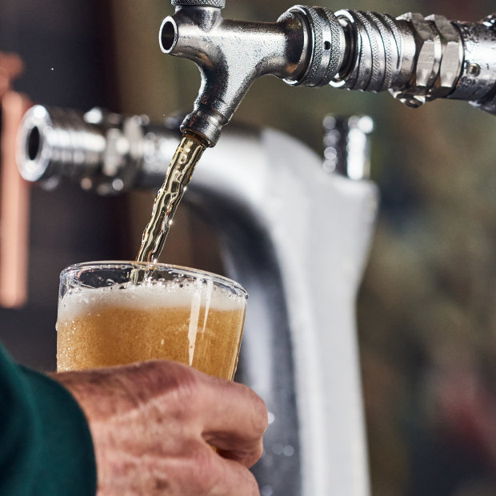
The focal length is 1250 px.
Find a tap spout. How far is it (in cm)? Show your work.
Location: (239, 57)
Opposite edges: (164, 52), (343, 36)
Span in the image = √((343 - 164)² + (52 - 36)²) = 180 px
True span ≈ 8.0 cm
Depth = focal length × true span / span in the image = 1250 × 8.0 / 180 = 55.6 cm
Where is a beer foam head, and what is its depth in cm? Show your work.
Location: (150, 297)
Opposite edges: (62, 298), (242, 295)
Span in the image = √((242 - 62)² + (298 - 295)²) = 180 px
True span ≈ 8.4 cm
Depth = focal length × true span / span in the image = 1250 × 8.4 / 180 = 58.3 cm
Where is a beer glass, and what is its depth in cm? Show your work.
Location: (148, 316)
Opposite edges: (58, 311), (242, 322)
Span in the image = √((242 - 58)² + (322 - 311)²) = 184 px
True span ≈ 8.6 cm
Depth = focal length × true span / span in the image = 1250 × 8.6 / 184 = 58.4 cm
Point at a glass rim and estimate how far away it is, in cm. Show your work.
Location: (154, 266)
Opposite edges: (65, 268), (247, 292)
Span in the image = √((247 - 65)² + (292 - 268)²) = 184 px
True span ≈ 8.6 cm
Depth = focal length × true span / span in the image = 1250 × 8.6 / 184 = 58.4 cm
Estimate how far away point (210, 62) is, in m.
0.552
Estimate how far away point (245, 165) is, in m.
0.827
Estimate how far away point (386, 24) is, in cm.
57.9
